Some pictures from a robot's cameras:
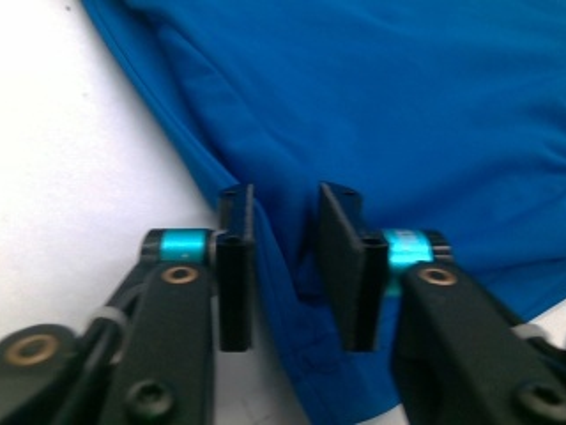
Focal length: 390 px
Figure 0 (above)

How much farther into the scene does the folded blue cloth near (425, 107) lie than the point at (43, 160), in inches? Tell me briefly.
Approximately 1.6 inches.
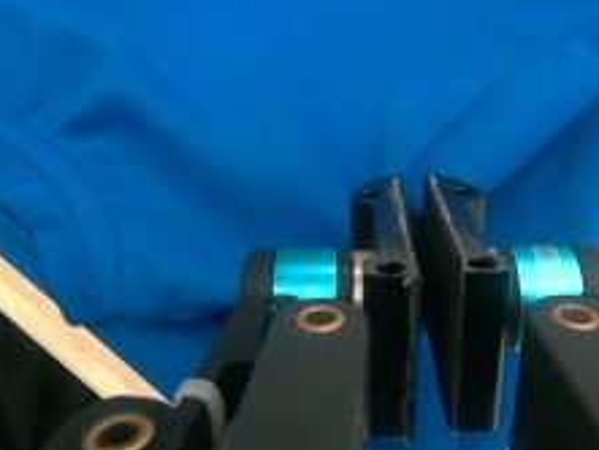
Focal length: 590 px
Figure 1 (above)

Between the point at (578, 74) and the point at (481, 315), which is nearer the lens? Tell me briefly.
The point at (481, 315) is nearer the lens.
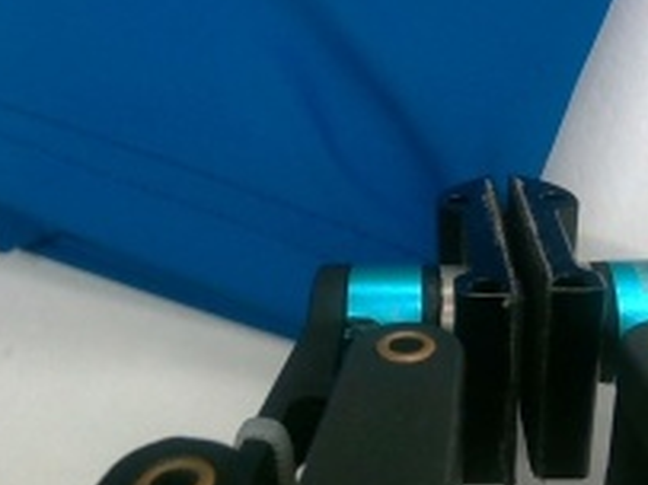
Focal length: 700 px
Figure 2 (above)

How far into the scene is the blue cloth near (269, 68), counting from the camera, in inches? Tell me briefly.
6.2 inches or so.
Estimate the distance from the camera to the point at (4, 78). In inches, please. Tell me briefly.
About 7.1 inches.
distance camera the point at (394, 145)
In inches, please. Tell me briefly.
4.9 inches or so.
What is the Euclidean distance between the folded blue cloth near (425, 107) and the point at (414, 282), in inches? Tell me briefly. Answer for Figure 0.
Around 4.0 inches.
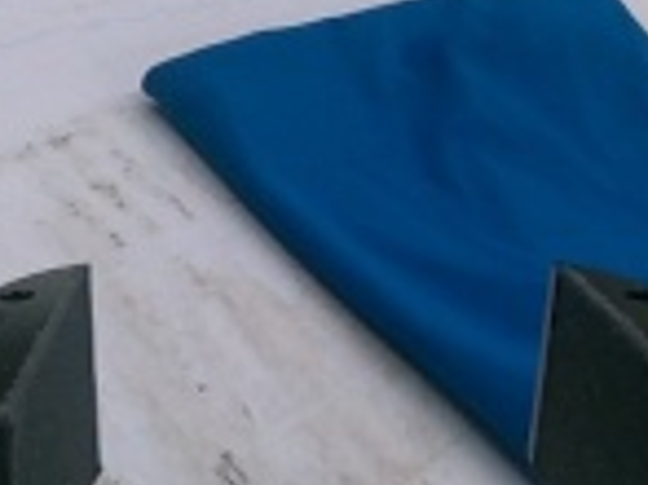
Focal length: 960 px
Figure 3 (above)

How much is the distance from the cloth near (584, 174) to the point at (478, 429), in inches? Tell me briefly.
Close to 4.5 inches.
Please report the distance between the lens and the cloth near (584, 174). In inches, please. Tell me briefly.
About 12.1 inches.
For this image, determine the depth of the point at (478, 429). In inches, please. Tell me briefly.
The depth is 8.7 inches.
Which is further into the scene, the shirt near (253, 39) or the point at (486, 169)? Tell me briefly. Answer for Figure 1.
The farther one is the shirt near (253, 39).
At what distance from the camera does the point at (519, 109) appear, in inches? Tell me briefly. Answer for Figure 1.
The camera is 5.8 inches from the point at (519, 109).
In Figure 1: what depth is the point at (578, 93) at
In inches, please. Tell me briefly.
The point at (578, 93) sits about 6.0 inches away.
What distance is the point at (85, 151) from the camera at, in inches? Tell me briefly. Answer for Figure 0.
It's roughly 4.6 inches from the lens.
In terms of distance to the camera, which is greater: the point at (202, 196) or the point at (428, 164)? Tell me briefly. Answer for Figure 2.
It's the point at (202, 196).
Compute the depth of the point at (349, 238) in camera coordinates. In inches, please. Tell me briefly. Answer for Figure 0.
3.1 inches.
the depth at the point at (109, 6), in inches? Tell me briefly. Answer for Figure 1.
The camera is 7.4 inches from the point at (109, 6).
